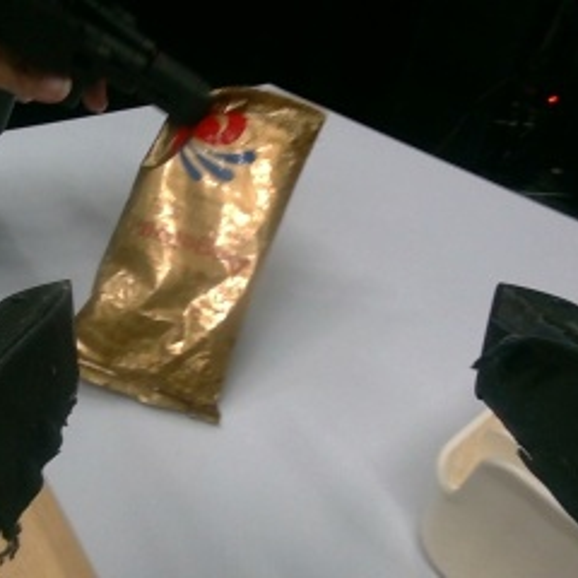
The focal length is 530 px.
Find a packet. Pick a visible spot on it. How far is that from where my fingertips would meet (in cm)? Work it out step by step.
Where the fingertips would meet: pixel (266, 319), depth ≈ 11.2 cm
Packet: pixel (203, 246), depth ≈ 29.6 cm
Ahead = object depth − fingertip depth = 29.6 − 11.2 = 18.4 cm
Right of the fingertips ≈ -2.1 cm
Down from the fingertips ≈ -3.0 cm
Total distance = √(ahead² + right² + down²) = √(18.4² + (-2.1)² + (-3.0)²) = 18.8 cm
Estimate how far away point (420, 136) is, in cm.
166.5
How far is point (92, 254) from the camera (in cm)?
39.6
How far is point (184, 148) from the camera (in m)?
0.306
